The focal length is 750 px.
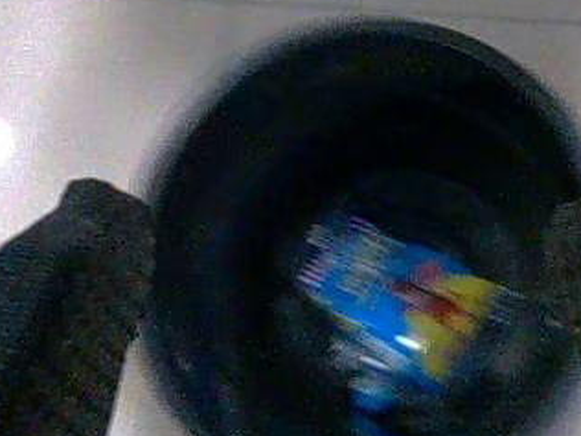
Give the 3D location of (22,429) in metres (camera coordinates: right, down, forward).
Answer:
(-0.023, 0.018, 0.066)

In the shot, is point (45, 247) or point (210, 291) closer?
point (45, 247)

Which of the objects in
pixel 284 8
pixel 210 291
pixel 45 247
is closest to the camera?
pixel 45 247

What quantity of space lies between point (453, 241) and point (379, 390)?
0.440ft

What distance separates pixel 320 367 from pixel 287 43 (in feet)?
0.947

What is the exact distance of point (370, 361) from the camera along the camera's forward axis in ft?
1.954

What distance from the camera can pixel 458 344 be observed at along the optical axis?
58.1 centimetres

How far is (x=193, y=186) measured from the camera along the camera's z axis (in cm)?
45.5

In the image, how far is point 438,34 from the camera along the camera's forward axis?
15.18 inches

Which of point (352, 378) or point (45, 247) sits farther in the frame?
point (352, 378)

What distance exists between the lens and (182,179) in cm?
44.3

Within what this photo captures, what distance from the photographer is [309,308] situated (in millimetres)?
615

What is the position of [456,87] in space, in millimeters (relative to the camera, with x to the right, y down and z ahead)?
(98, -77, 429)

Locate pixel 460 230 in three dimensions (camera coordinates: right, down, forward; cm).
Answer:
(14.1, 1.0, 61.5)

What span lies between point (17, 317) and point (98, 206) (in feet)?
0.089

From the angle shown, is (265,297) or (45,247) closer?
(45,247)

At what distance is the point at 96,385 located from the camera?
3.39 inches

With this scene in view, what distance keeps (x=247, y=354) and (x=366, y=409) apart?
0.405 ft

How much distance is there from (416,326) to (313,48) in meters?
0.264

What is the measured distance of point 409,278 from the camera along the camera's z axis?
1.989 ft

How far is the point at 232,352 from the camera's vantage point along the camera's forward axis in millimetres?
507

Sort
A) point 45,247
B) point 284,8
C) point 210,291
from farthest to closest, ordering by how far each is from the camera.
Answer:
point 284,8
point 210,291
point 45,247

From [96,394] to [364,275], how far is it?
0.533 meters
